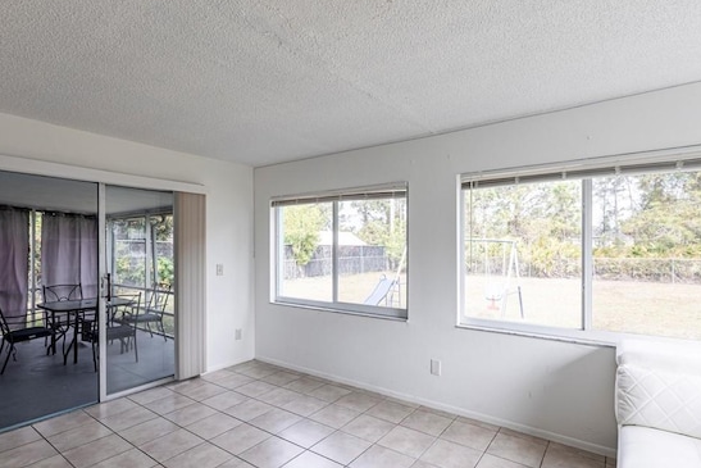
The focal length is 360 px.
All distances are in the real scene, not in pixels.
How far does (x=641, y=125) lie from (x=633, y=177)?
34 cm

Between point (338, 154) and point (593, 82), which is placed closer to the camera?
point (593, 82)

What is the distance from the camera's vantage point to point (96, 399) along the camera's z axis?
325cm

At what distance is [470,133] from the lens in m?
3.01

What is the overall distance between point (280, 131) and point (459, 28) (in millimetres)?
1872

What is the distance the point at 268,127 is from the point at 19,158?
185cm

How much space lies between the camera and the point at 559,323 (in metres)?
2.65

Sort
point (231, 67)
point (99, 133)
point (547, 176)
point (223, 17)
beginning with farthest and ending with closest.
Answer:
point (99, 133)
point (547, 176)
point (231, 67)
point (223, 17)

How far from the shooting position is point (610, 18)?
5.25 feet

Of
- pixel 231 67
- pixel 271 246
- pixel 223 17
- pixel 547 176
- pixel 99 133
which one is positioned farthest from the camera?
pixel 271 246

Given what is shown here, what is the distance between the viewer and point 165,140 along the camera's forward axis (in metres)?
3.48

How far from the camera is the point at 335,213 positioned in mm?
3946

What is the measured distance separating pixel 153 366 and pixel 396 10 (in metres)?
3.86

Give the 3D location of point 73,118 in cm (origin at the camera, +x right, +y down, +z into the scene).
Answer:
(-214, -89, 290)

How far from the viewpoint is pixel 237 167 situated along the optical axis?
4448 mm

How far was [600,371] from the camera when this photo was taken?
2.39m

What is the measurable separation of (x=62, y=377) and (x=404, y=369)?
3074 mm

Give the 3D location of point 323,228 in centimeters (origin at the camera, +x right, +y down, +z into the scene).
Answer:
(-30, -5, 406)

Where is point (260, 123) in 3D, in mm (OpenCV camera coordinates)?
(-723, -887, 3000)

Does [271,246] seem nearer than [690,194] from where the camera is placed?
No

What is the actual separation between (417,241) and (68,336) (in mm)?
3222

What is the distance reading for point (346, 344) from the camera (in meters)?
3.68
